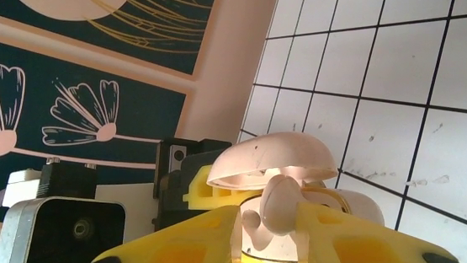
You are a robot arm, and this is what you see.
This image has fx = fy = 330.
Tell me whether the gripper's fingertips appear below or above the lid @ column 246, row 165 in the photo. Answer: below
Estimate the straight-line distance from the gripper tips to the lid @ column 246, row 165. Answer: 2.0 cm
